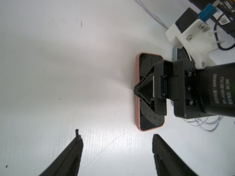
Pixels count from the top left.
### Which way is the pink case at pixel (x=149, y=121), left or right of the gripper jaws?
Right, judging by the image.

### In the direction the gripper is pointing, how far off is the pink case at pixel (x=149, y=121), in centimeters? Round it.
Roughly 9 cm.

